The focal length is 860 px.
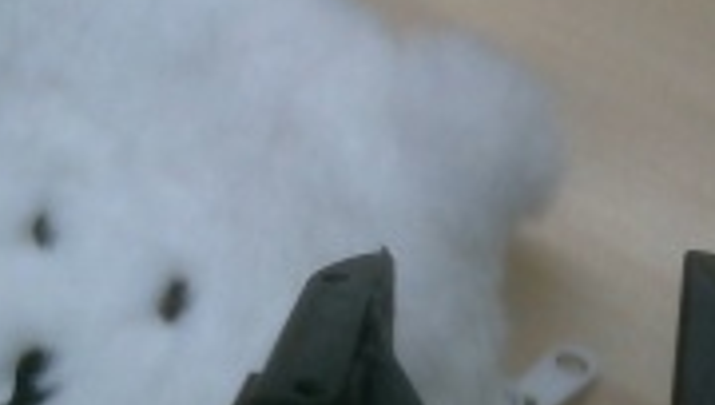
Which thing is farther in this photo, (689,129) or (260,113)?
(260,113)

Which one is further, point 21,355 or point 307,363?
point 21,355

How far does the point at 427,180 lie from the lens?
0.495ft

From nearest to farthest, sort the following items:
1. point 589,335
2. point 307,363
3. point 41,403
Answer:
1. point 307,363
2. point 589,335
3. point 41,403

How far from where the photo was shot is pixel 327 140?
6.57 inches

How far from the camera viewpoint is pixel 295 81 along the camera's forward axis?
0.568 ft

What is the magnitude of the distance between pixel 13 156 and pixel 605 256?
0.12 m

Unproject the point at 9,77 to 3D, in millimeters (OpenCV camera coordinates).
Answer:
(-73, -26, 195)

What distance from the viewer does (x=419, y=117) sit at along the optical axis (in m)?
0.15

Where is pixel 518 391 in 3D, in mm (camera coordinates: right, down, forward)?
(29, 34, 150)

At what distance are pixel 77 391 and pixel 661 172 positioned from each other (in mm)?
117

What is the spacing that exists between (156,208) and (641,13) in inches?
4.04

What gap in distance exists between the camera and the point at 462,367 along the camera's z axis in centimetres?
13.5

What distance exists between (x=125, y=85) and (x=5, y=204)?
3.5 centimetres

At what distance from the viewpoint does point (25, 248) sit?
0.18 m

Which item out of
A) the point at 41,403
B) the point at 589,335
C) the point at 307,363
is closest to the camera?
the point at 307,363

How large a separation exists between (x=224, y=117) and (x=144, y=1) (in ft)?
0.10

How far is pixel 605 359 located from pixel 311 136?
0.07 m

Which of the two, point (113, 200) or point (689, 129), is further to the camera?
point (113, 200)

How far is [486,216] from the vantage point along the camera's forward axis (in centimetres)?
14.6

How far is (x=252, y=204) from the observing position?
172 millimetres

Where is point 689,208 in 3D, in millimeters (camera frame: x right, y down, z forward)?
(60, 1, 150)

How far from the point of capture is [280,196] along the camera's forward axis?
0.556 ft
